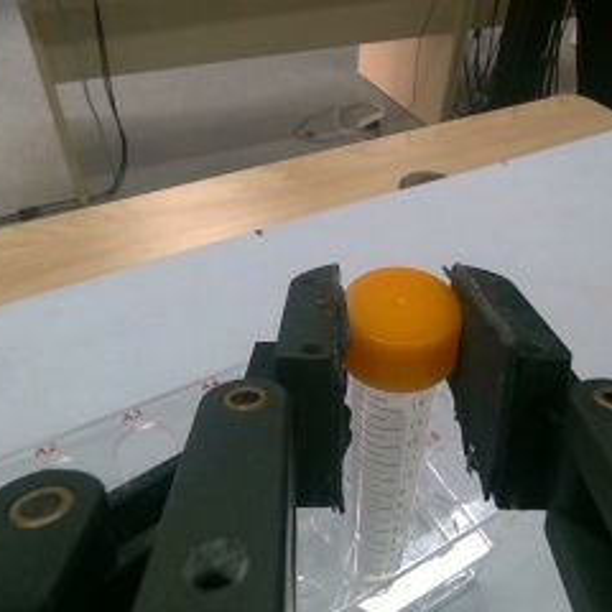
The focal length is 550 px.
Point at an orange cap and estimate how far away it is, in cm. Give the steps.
Pixel: (404, 330)
Opposite edges: (348, 328), (460, 328)
Apparent size = 460 − 348 = 112 px
True size ≈ 1.9 cm
Depth = focal length × true size / apparent size = 550 × 1.9 / 112 = 9.3 cm
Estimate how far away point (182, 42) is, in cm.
132.4
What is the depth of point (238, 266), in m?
0.32
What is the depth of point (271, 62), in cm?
224.3
